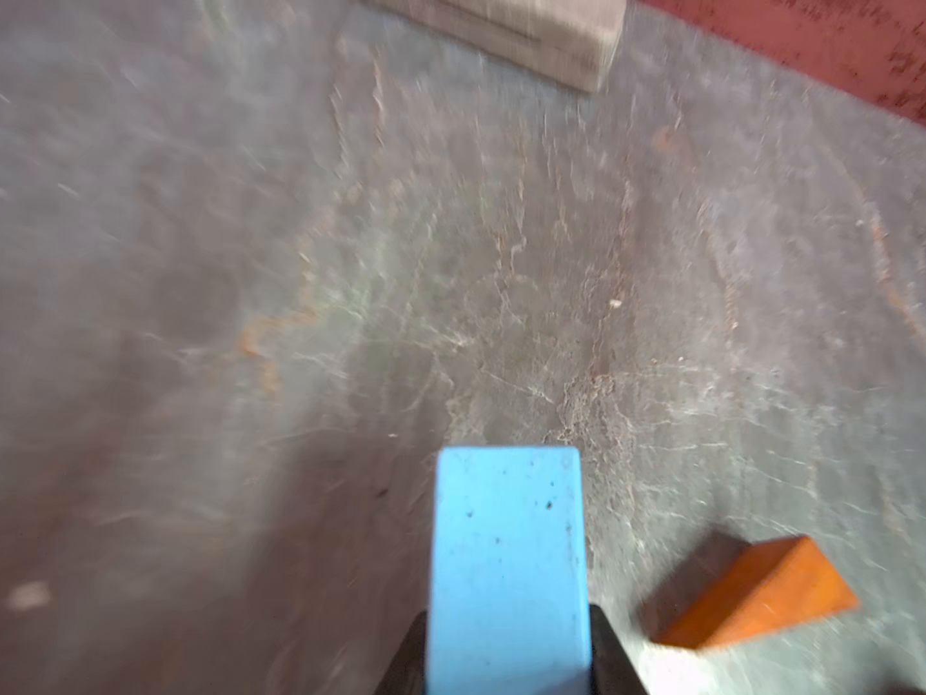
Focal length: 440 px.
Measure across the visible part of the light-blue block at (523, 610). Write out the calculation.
True size ~ 2.8 cm
Endpoints: (428, 610), (587, 610)
Size in the image = 587 - 428 = 159 px
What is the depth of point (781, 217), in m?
0.27
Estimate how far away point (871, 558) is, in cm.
18.7
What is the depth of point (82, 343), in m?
0.16
